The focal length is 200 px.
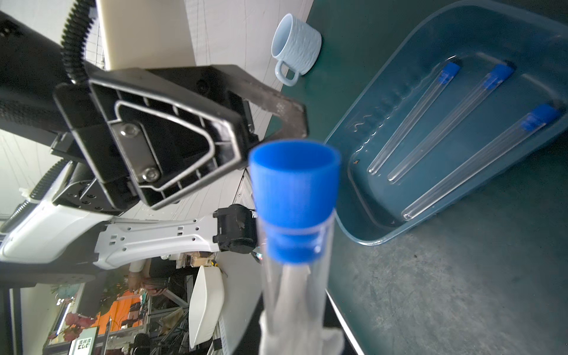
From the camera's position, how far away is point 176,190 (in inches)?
4.18

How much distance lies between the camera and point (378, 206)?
291 millimetres

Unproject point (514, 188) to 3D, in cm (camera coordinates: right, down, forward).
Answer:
(21.6, 1.4, 19.0)

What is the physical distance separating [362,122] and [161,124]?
0.879ft

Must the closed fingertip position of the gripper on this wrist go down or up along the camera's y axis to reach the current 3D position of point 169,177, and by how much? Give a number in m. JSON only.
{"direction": "up", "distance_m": 0.049}

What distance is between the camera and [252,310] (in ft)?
1.69

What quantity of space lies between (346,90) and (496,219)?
28.7 centimetres

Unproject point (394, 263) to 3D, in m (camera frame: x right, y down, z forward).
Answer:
(0.139, 0.111, 0.264)

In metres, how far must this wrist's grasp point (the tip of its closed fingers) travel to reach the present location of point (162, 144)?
0.10

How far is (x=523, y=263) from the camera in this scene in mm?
178

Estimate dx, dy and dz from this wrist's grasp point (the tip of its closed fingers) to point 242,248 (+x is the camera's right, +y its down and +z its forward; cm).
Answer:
(-10.0, 9.1, 30.9)

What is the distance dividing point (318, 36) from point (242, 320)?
705 millimetres

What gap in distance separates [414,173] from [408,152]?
0.03m

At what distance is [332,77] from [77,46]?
40.2 centimetres

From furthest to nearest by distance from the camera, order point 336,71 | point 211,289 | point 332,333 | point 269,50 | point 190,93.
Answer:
point 211,289 > point 269,50 > point 336,71 > point 190,93 > point 332,333

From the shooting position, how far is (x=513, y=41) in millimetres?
180

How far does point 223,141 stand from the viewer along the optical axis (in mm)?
84

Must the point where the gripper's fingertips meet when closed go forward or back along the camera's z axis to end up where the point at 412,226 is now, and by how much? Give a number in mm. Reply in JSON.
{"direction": "forward", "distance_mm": 102}

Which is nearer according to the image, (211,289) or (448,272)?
(448,272)

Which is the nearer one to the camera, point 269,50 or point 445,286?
point 445,286

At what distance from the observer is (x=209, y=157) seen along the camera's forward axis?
0.09 metres

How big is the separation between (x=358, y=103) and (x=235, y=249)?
1.082 ft

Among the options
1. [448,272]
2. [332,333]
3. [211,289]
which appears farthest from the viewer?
[211,289]

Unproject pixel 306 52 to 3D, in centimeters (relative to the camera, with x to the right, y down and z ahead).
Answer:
(4.1, -25.9, 45.5)

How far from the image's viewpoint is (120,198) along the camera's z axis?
0.12 meters

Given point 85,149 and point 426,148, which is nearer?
point 85,149

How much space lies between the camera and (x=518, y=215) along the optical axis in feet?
0.61
